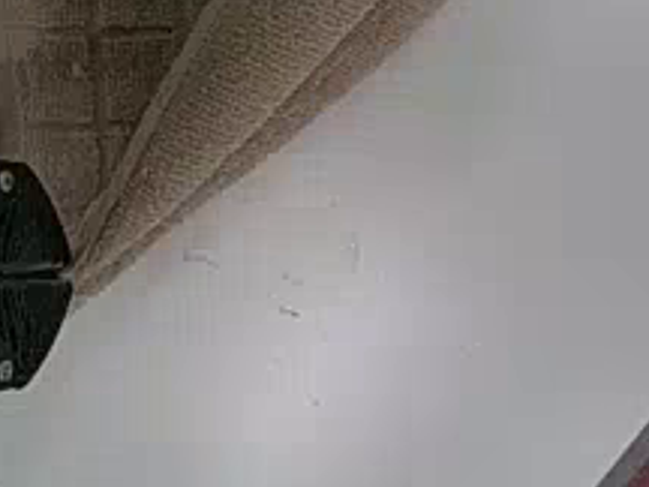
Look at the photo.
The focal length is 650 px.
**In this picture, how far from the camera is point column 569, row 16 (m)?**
Approximately 0.287 m.

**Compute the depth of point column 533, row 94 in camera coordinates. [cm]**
Approximately 29.4 cm.

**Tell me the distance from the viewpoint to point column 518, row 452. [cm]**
Approximately 38.5 cm.

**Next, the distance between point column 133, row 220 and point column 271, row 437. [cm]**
Approximately 15.3 cm.

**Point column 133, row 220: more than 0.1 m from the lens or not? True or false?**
True.

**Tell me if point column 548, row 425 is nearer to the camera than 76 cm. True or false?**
True.

